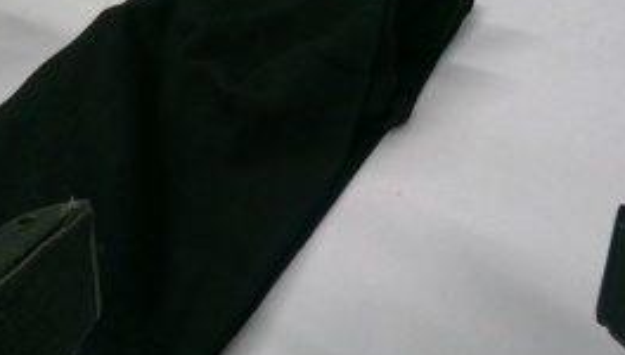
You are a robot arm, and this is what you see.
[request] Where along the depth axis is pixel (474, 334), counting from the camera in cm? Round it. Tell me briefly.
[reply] It's roughly 17 cm from the lens.
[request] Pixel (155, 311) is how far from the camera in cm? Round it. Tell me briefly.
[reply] Its depth is about 19 cm.
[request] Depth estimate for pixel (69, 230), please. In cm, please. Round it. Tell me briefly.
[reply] The camera is 8 cm from pixel (69, 230).
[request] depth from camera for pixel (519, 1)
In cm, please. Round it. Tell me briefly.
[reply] It's 28 cm away.
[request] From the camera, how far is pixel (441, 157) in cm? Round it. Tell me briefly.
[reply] It's roughly 22 cm from the lens.
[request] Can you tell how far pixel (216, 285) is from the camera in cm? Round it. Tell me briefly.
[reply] Pixel (216, 285) sits about 20 cm away.
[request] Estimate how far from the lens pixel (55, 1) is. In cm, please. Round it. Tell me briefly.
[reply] Somewhere near 37 cm.
